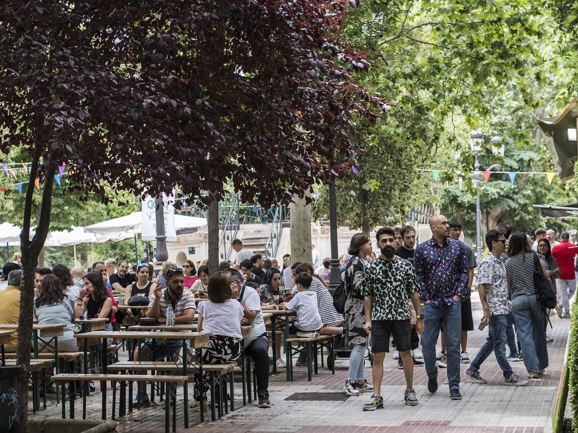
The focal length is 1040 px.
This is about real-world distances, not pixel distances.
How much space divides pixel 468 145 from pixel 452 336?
25.6 m

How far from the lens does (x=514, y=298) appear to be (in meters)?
14.1

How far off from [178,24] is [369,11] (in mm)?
11137

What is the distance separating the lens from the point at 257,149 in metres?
10.3

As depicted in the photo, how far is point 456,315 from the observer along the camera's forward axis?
1255 cm

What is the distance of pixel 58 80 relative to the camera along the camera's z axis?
350 inches

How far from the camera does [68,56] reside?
914 cm

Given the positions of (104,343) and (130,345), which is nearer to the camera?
(104,343)

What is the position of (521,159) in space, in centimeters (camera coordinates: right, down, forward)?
(1147, -281, 5100)

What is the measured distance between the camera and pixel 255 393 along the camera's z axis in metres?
13.6

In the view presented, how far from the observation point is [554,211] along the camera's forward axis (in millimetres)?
35526

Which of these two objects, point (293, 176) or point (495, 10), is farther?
point (495, 10)

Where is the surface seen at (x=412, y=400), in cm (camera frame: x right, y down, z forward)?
(145, 217, 1213)

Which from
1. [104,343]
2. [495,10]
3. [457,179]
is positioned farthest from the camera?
[457,179]

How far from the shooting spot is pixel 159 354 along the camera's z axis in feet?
44.0

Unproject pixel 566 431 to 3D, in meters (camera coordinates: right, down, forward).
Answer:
(2.66, 2.07, 9.82)

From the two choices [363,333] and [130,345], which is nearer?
[363,333]

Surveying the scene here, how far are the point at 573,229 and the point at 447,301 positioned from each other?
6013 cm

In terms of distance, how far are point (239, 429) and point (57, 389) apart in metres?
3.93

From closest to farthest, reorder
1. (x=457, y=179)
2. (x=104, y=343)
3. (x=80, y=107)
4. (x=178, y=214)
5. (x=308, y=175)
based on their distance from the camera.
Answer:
(x=80, y=107) → (x=308, y=175) → (x=104, y=343) → (x=457, y=179) → (x=178, y=214)

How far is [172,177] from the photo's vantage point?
9.52 metres

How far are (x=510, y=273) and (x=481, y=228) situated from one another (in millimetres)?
42928

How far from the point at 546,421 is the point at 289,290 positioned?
33.2 feet
